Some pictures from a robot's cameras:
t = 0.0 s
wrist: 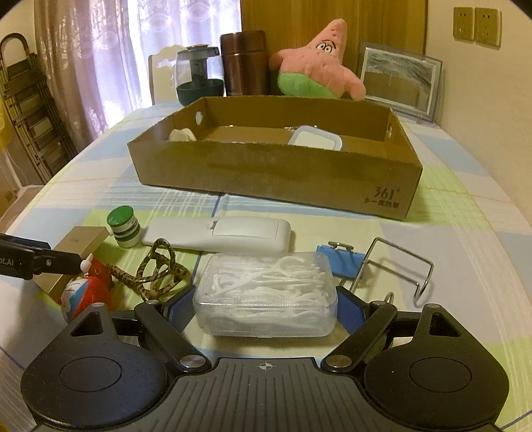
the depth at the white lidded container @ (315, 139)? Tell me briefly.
About 0.254 m.

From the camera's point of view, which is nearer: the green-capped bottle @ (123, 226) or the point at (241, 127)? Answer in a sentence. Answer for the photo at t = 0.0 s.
Pretty sure it's the green-capped bottle @ (123, 226).

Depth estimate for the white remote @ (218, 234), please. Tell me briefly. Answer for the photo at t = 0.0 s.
0.210 m from the camera.

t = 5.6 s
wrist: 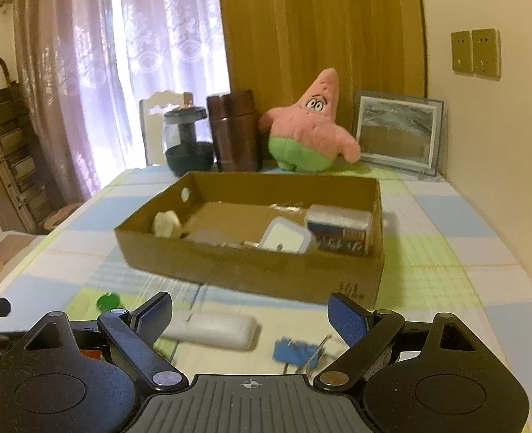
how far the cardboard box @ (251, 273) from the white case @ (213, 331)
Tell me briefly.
About 0.075 m, straight-line.

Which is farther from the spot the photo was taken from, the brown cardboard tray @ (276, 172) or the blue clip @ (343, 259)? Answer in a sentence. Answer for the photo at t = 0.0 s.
The brown cardboard tray is deeper.

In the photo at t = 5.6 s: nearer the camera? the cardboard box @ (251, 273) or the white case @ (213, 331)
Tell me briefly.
The white case, it seems.

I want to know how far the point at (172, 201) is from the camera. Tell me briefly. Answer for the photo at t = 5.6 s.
Around 0.467 m.

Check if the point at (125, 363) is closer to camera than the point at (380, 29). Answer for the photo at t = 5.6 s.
yes

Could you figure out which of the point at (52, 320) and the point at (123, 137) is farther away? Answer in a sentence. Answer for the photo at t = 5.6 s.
The point at (123, 137) sits farther back.

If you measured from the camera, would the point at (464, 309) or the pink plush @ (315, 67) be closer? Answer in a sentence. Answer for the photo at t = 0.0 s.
It looks like the point at (464, 309) is nearer.

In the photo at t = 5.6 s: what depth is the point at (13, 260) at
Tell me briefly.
Roughly 0.837 m from the viewpoint.

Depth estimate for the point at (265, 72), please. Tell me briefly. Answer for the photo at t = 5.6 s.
Somewhere near 0.624 m.

